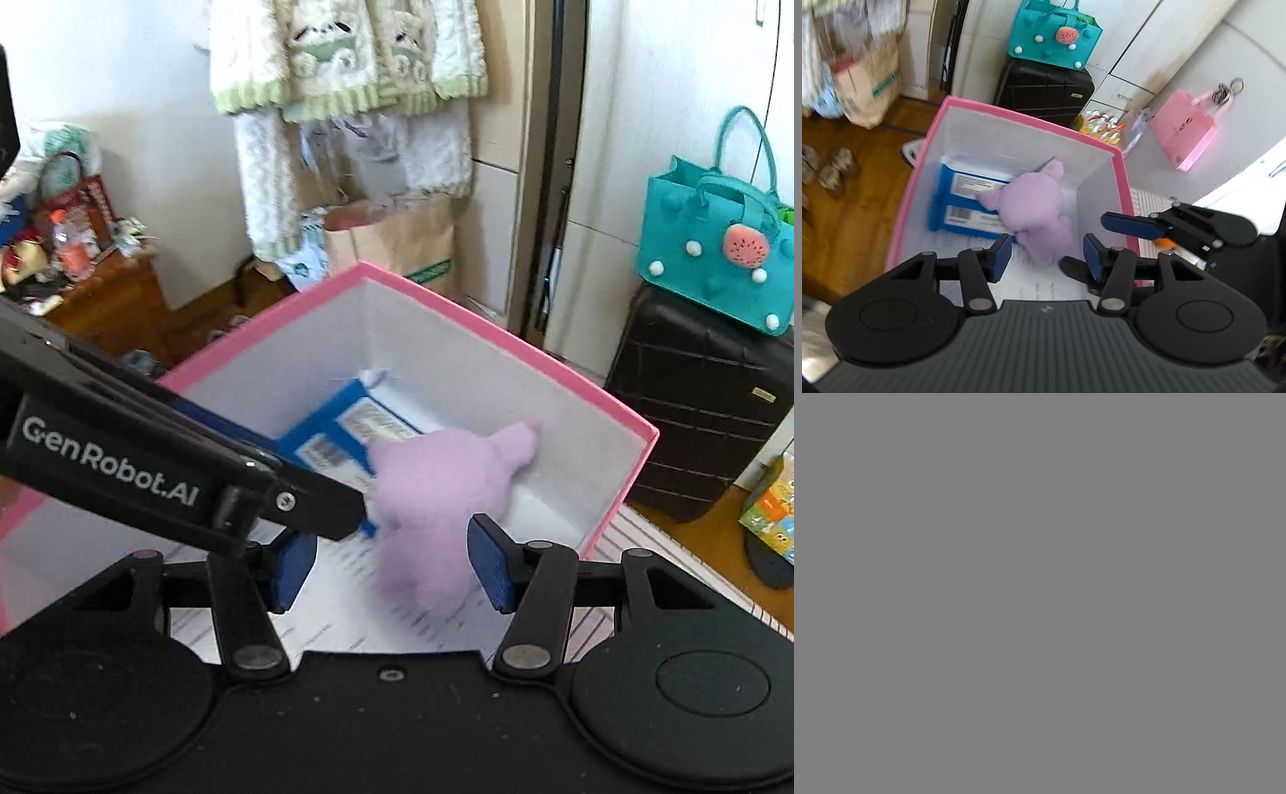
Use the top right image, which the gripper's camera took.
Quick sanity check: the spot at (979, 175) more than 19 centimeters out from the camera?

Yes.

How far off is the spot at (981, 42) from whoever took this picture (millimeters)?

741

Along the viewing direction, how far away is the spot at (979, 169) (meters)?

0.268

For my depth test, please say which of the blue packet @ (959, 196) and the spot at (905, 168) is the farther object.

spot at (905, 168)

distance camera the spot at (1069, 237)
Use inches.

9.4

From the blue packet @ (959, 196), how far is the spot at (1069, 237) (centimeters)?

12.9

